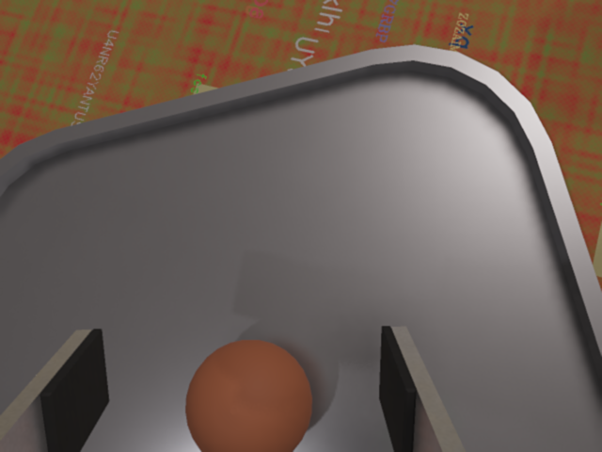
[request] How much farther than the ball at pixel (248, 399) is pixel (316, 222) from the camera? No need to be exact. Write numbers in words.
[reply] Five centimetres
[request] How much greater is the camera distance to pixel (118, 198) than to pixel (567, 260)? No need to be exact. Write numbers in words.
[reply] Four centimetres
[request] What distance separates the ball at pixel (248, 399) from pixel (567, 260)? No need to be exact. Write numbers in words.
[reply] Twelve centimetres
